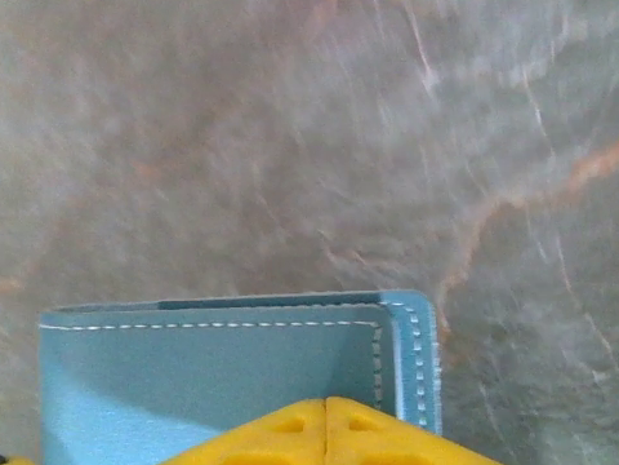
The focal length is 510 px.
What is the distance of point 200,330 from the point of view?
0.100 metres

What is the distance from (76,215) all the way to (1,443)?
0.163 metres

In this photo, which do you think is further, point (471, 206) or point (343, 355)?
point (471, 206)

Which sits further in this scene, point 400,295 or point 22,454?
point 22,454

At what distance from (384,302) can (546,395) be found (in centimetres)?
5.0

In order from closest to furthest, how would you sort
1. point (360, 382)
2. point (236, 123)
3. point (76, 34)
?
point (360, 382)
point (236, 123)
point (76, 34)

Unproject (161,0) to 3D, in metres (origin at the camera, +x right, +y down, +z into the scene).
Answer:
(-0.070, -0.110, 0.242)

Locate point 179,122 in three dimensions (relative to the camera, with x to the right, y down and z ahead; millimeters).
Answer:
(-57, -48, 223)

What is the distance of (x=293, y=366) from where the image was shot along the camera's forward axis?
98mm

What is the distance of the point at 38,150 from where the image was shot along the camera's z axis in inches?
12.73

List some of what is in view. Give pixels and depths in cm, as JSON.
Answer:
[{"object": "card holder", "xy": [208, 362], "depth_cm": 9.9}]

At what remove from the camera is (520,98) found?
12.5cm

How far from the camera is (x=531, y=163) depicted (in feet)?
0.400

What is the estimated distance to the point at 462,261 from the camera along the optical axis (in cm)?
13.2

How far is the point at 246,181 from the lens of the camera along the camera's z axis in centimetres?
19.1

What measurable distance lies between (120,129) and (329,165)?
14.1 cm

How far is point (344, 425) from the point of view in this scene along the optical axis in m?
0.079

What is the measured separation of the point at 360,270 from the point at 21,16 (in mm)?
348
